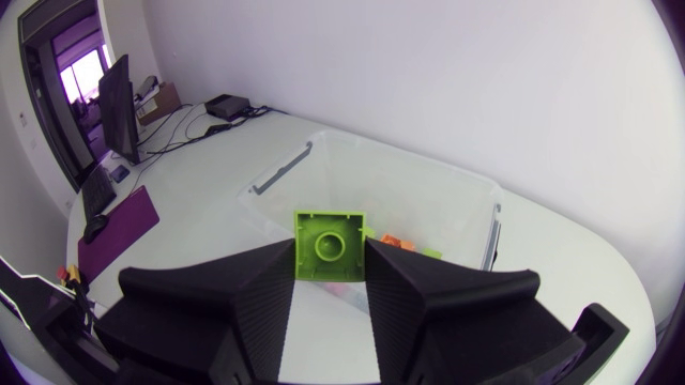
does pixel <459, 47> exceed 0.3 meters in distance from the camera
Yes
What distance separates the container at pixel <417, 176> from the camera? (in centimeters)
Roughly 31.3 centimeters
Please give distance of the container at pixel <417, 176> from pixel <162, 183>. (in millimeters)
Roughly 725 millimeters
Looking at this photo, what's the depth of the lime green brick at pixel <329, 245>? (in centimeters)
Roughly 10.7 centimeters
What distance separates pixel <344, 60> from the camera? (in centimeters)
Roughly 59.0 centimeters
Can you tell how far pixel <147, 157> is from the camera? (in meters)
Roughly 0.783 meters
